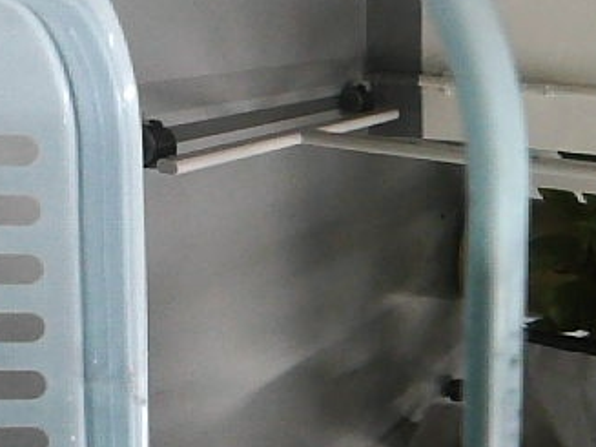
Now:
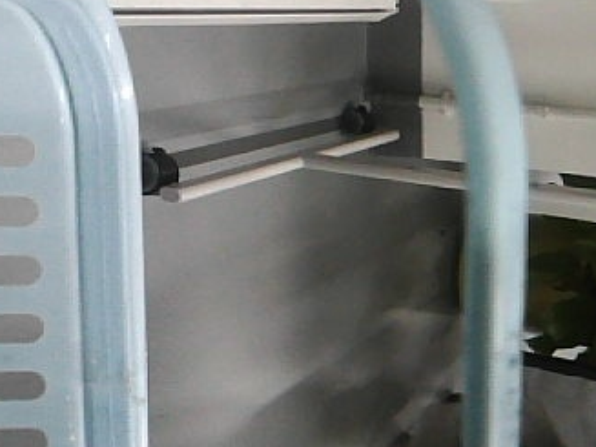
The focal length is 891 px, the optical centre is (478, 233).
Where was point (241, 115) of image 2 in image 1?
[239, 90]
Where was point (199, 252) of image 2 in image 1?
[196, 228]
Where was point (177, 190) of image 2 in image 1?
[175, 163]
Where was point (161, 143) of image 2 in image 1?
[158, 115]
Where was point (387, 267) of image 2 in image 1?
[386, 249]
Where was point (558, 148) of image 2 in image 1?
[559, 127]
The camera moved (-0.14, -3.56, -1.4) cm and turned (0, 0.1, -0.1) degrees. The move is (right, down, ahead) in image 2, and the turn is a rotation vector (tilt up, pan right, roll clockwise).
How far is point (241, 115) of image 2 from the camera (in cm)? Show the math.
Same point in image 1: (239, 90)
Lens distortion: small
Without the rotation = (239, 90) rotated by (0, -0.1, 0.1) degrees = (238, 90)
Parallax in y = 90 − 115 = -25 px
Pixels from centre = 90 − 233 = -143 px
Depth = (focal length × move down − pixels from centre × move ahead) ÷ parallax = (891 × (-3.56) − (-143) × (-1.4)) ÷ (-25) = (-3171.96 − 200.2) ÷ (-25) = -3372.16 ÷ (-25) = 134.9 cm
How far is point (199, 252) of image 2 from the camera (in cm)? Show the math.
Same point in image 1: (196, 228)
Lens distortion: small
Without the rotation = (196, 228) rotated by (0, -0.1, 0.1) degrees = (194, 228)
Parallax in y = 228 − 252 = -24 px
Pixels from centre = 228 − 233 = -5 px
Depth = (focal length × move down − pixels from centre × move ahead) ÷ parallax = (891 × (-3.56) − (-5) × (-1.4)) ÷ (-24) = (-3171.96 − 7) ÷ (-24) = -3178.96 ÷ (-24) = 132.5 cm
